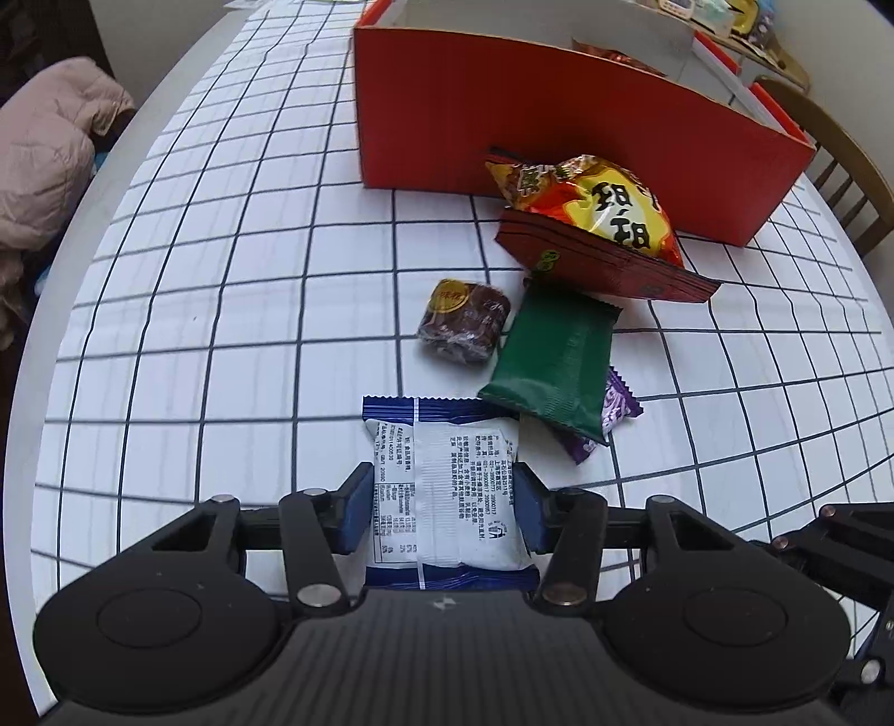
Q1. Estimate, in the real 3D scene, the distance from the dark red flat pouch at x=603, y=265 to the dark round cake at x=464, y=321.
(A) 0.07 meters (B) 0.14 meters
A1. (A) 0.07 meters

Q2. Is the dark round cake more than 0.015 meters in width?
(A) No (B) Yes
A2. (B) Yes

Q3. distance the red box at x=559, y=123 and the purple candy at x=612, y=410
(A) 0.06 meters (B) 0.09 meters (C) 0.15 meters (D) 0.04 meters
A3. (C) 0.15 meters

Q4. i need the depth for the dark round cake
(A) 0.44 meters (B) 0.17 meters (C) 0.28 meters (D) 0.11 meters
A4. (B) 0.17 meters

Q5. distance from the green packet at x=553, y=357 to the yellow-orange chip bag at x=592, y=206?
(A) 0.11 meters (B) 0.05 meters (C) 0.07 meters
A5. (C) 0.07 meters

